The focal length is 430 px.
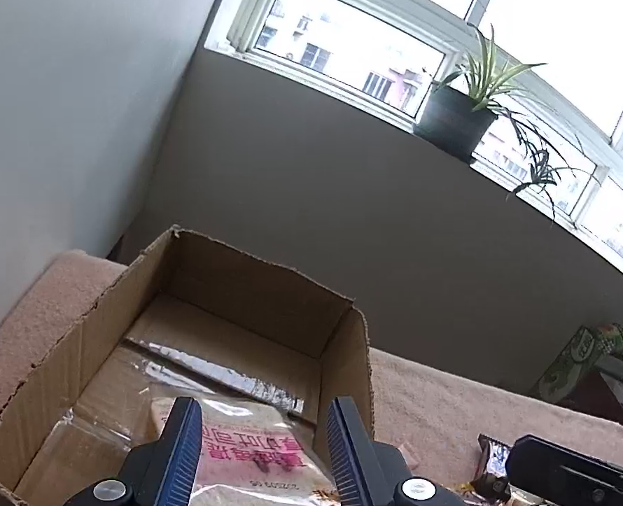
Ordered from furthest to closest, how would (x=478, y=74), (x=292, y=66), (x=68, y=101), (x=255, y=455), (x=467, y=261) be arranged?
(x=292, y=66)
(x=467, y=261)
(x=478, y=74)
(x=68, y=101)
(x=255, y=455)

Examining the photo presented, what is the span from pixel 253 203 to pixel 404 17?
997mm

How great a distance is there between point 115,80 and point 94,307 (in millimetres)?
239

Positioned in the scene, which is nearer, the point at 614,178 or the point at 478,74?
the point at 478,74

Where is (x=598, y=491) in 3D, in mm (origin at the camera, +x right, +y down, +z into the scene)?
(120, 91, 125)

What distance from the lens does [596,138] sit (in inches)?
60.26

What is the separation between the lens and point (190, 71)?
66.4cm

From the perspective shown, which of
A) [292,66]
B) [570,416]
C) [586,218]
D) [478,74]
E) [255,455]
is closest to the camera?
[255,455]

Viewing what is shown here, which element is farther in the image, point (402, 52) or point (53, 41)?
point (402, 52)

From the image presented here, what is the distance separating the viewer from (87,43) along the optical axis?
0.801 ft

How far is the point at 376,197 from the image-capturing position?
795 millimetres

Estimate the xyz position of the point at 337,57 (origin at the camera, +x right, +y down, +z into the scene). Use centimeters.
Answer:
(10.1, -68.3, 139.7)

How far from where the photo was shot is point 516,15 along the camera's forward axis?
133.5 centimetres

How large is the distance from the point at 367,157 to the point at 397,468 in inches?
28.36

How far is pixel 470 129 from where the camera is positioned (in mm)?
759

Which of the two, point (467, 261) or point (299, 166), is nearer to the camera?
point (299, 166)

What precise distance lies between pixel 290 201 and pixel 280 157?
83 mm

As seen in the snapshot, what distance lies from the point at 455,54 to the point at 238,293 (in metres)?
1.401

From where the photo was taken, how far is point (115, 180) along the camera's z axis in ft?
1.572

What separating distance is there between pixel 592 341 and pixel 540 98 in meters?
0.998

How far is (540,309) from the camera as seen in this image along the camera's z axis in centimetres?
95.5

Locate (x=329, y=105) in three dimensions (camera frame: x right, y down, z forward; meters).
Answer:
(0.034, -0.256, 0.715)

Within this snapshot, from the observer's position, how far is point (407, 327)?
3.062 ft
